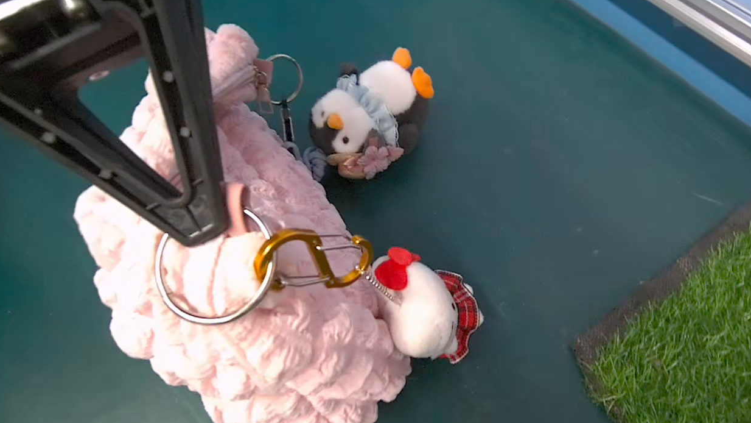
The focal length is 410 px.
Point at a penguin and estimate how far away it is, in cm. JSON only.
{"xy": [342, 125], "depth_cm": 34.1}
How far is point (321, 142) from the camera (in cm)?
35.1
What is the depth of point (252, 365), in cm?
17.8
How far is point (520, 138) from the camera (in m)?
0.429
